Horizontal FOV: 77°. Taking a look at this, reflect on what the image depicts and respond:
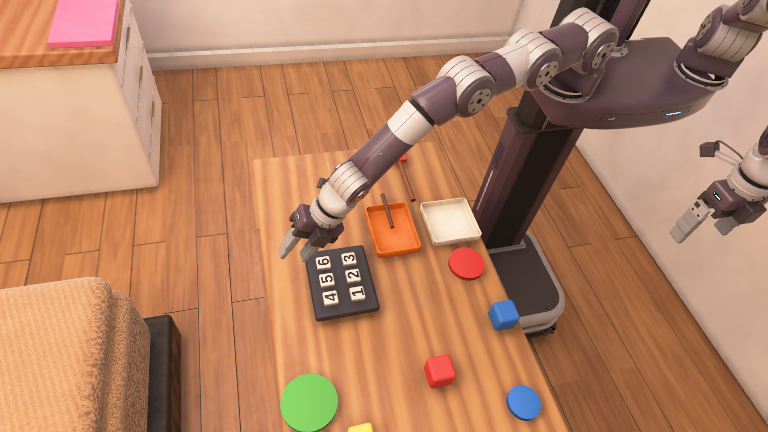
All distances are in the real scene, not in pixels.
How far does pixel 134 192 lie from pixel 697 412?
8.432 feet

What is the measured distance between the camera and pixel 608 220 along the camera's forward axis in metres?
2.47

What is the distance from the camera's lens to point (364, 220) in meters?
1.36

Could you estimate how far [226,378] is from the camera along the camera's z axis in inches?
70.26

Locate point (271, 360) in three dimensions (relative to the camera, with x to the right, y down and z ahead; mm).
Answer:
(-427, 549, 1844)

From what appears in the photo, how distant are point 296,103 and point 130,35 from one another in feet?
2.98

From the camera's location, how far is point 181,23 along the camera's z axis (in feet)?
8.87

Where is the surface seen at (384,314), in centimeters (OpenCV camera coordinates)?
(0.1, 24.0, 118.3)

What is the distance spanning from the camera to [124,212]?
2.19 m

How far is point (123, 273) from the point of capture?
6.577 ft

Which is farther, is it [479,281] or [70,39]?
[70,39]

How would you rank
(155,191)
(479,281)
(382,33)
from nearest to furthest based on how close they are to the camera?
(479,281) → (155,191) → (382,33)

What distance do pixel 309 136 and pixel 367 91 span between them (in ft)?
1.74

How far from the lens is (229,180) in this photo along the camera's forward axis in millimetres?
2374

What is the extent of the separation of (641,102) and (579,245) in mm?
1380

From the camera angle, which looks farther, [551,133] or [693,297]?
[693,297]

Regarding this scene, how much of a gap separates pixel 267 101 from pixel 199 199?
0.78 meters

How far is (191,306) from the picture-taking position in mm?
1946

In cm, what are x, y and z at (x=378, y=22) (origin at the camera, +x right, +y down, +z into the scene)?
(-3.4, -119.5, 299.7)

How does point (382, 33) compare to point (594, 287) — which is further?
point (382, 33)

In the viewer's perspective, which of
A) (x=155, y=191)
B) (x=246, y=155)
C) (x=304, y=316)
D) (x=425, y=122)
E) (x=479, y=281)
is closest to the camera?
(x=425, y=122)

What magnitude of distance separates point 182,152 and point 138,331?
47.80 inches

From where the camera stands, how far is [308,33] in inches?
115.71
